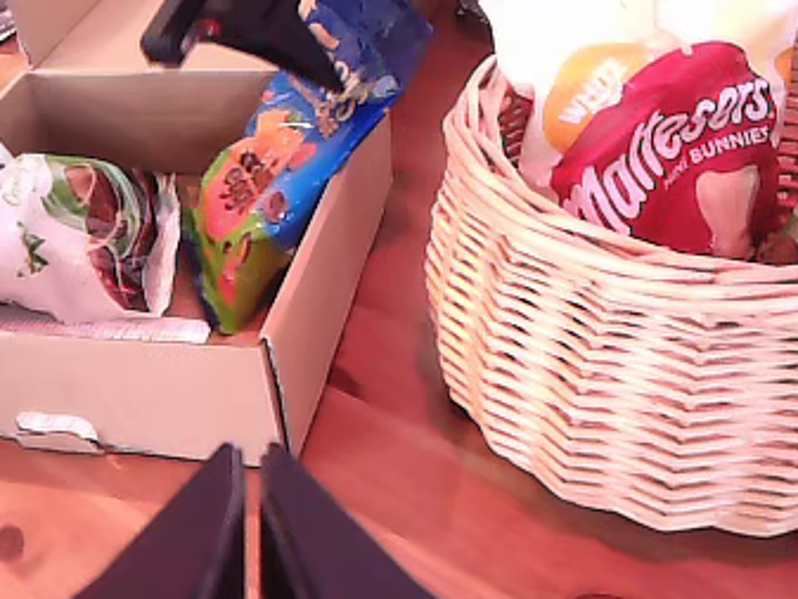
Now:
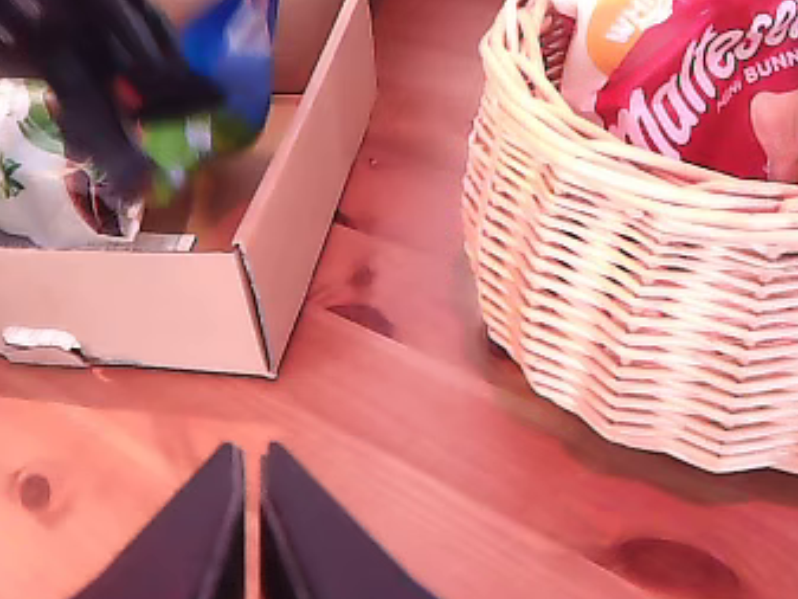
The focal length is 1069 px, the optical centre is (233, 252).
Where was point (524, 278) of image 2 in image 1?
[483, 341]
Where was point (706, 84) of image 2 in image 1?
[654, 163]
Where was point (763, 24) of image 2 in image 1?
[707, 109]
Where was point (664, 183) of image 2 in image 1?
[611, 255]
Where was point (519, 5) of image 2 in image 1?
[480, 87]
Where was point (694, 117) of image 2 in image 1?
[643, 193]
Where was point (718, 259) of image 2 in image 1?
[660, 326]
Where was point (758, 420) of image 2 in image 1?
[701, 480]
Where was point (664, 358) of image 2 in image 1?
[612, 420]
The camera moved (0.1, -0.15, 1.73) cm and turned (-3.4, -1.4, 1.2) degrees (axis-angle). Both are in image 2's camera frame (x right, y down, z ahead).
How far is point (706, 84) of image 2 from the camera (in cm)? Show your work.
Same point in image 1: (654, 163)
Lens distortion: small
Corrected for the turn = (654, 163) rotated by (3.4, 1.4, -1.2) degrees = (685, 88)
Shift in x = 685 - 706 = -21 px
Pixels from centre = 685 - 233 = 452 px
Depth = (focal length * move right - pixels from centre * move ahead) / shift = (1069 * 0.1 - 452 * 1.73) / (-21) = (106.9 - 781.96) / (-21) = -675.06 / (-21) = 32.1 cm
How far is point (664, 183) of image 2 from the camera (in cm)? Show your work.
Same point in image 1: (611, 255)
Lens distortion: small
Corrected for the turn = (611, 255) rotated by (3.4, 1.4, -1.2) degrees = (641, 183)
Shift in x = 641 - 664 = -23 px
Pixels from centre = 641 - 233 = 408 px
Depth = (focal length * move right - pixels from centre * move ahead) / shift = (1069 * 0.1 - 408 * 1.73) / (-23) = (106.9 - 705.84) / (-23) = -598.94 / (-23) = 26.0 cm
